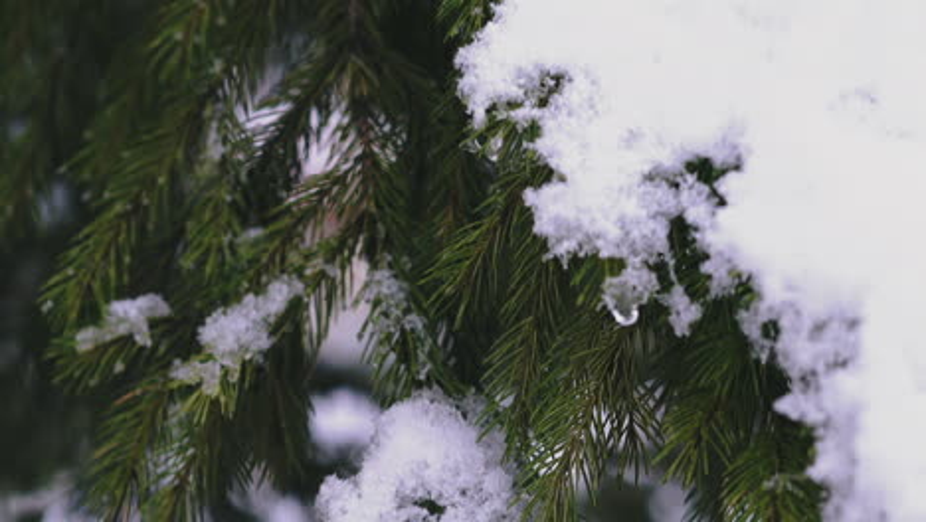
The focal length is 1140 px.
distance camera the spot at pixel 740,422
About 0.311 m.
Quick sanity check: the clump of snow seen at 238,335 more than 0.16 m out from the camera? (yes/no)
Yes.
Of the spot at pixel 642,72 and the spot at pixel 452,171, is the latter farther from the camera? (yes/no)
Yes.
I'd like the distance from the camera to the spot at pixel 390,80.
About 0.383 m.
